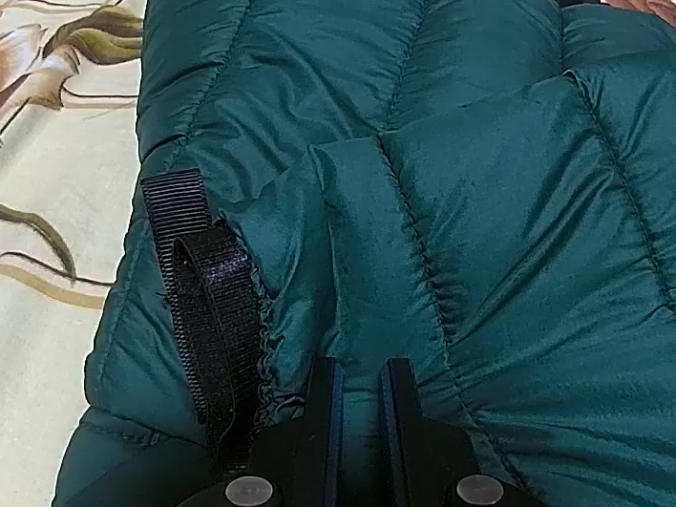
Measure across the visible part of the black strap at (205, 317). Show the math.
True size ~ 1.8 cm
Edge pixels: (173, 324), (260, 306)
Size in the image = sqrt((260 - 173)**2 + (324 - 306)**2) = 89 px
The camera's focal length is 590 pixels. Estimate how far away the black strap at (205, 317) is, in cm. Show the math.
Distance from the camera = focal length * true size / size in the image = 590 * 1.8 / 89 = 11.9 cm
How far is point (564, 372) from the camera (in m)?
0.113
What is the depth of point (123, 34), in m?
0.261
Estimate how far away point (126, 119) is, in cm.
21.7
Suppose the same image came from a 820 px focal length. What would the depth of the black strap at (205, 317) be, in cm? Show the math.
Distance from the camera = focal length * true size / size in the image = 820 * 1.8 / 89 = 16.6 cm
